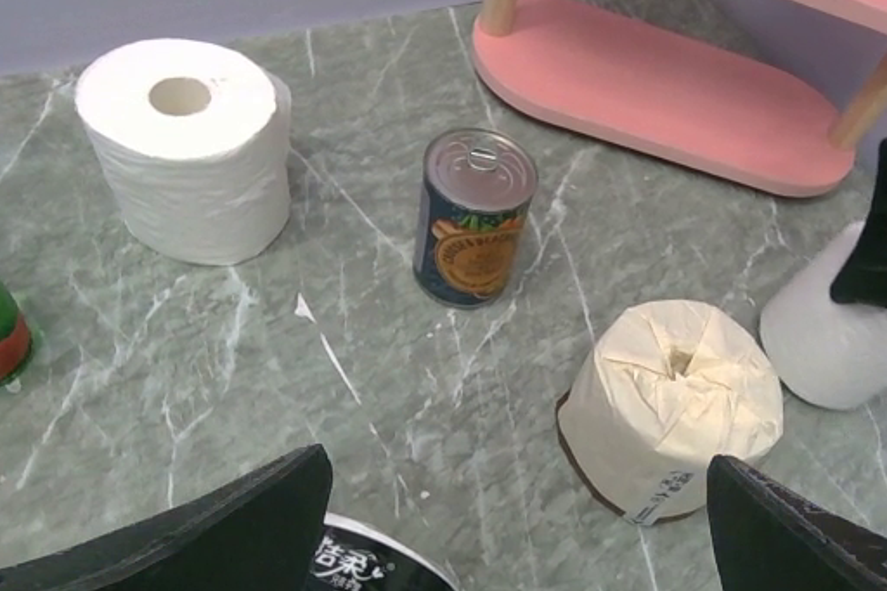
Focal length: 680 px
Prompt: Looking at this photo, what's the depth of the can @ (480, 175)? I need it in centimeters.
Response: Approx. 43.5 cm.

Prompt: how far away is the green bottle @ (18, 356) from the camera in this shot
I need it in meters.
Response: Approx. 0.401 m.

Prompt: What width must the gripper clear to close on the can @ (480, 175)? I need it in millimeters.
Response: Approx. 69 mm.

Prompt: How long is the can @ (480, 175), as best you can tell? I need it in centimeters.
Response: Approx. 12.5 cm.

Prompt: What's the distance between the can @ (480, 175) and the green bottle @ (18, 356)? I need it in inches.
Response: Approx. 11.8 in.

